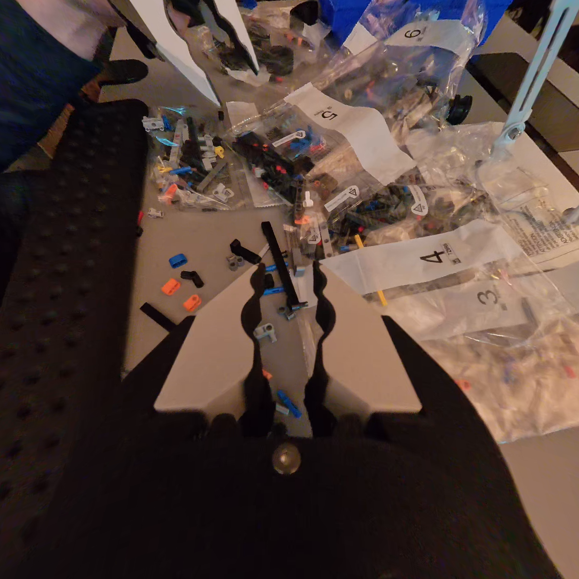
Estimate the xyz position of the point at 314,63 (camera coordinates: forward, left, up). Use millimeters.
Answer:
(381, -39, 354)

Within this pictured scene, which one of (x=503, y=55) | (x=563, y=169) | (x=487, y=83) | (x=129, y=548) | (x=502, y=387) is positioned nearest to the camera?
(x=129, y=548)

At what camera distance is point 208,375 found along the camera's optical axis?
0.230ft

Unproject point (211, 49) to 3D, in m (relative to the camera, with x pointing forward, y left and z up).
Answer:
(0.373, 0.120, 0.368)

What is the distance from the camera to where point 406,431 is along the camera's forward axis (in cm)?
5.8

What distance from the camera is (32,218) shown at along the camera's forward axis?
23.5cm

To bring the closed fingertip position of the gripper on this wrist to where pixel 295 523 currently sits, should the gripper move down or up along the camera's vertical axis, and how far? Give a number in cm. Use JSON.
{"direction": "down", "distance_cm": 5.5}

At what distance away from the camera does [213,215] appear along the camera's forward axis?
26.5 centimetres

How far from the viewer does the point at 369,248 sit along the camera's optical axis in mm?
217

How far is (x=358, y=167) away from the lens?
9.48 inches

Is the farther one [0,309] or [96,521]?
[0,309]

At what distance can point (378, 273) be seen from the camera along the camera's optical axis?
0.212 meters

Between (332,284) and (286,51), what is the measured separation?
452 mm

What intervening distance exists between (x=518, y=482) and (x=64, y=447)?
303 mm

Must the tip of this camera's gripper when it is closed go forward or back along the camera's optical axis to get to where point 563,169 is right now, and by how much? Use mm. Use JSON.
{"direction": "forward", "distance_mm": 152}

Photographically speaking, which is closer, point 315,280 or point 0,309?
point 315,280

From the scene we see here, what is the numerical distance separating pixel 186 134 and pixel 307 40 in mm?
249

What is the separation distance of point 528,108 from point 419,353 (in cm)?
37.8

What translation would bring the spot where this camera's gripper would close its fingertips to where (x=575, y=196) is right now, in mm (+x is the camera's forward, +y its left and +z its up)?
(127, -328, 92)

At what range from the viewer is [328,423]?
0.590 feet

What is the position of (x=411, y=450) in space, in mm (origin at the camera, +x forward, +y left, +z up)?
(54, -27, -36)

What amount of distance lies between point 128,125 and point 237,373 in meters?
0.366

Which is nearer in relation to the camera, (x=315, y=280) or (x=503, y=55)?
(x=315, y=280)

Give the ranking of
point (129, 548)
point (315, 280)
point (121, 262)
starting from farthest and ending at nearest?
1. point (121, 262)
2. point (315, 280)
3. point (129, 548)

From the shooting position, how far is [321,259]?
0.772 feet

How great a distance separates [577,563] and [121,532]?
0.268 metres

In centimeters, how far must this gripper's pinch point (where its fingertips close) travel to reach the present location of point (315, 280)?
3.0
